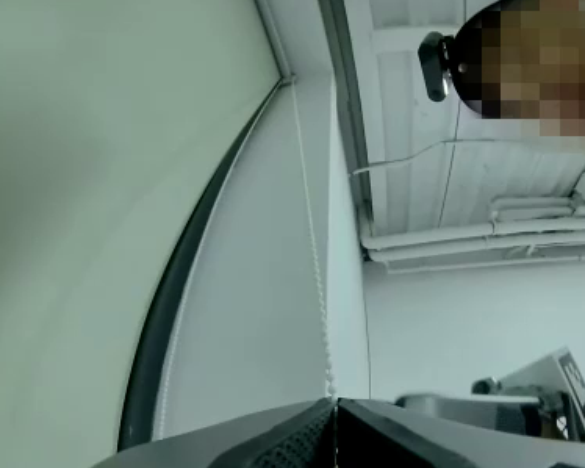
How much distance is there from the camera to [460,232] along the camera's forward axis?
1.45 meters

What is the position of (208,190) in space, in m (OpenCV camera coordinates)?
(-0.167, -0.090, 0.483)

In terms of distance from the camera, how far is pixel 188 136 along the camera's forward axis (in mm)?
435

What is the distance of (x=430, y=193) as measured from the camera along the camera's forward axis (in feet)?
5.61

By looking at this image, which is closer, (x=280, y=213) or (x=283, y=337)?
(x=283, y=337)

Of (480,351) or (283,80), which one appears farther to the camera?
(480,351)

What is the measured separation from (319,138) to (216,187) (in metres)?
0.25

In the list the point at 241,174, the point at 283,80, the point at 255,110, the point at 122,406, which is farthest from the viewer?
the point at 283,80

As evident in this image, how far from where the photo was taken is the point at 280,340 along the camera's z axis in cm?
24.8

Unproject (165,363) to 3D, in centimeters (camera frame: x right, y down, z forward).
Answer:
(-18.5, 17.1, 28.6)

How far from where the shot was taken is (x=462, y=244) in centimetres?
150.9

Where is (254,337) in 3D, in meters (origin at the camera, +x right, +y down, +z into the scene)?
(-0.048, 0.120, 0.263)

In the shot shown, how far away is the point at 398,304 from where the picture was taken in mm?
1731

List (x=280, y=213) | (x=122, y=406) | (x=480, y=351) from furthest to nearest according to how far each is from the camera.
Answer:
1. (x=480, y=351)
2. (x=280, y=213)
3. (x=122, y=406)

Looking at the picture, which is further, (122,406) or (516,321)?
(516,321)

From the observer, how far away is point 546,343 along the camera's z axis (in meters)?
1.09

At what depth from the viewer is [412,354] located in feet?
4.72

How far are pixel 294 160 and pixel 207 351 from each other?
39.4 cm

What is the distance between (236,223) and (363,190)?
1.57 m

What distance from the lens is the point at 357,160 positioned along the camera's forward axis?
1.63 metres

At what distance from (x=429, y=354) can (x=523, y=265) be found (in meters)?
1.29

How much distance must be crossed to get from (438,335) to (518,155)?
59.35 inches

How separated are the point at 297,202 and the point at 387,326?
1623 mm
